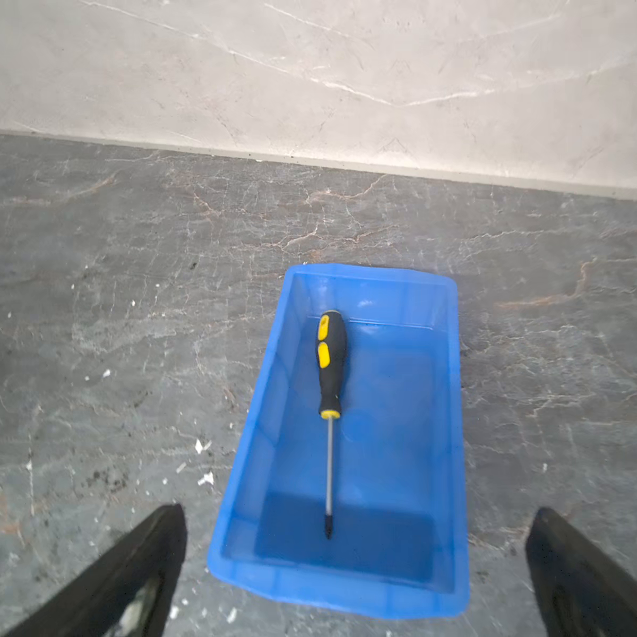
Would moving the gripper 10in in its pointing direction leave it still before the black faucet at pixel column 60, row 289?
No black faucet in view, so I can't say.

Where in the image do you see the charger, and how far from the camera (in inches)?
This image doesn't seem to have a charger in it.

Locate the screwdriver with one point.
column 331, row 386

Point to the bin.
column 457, row 441

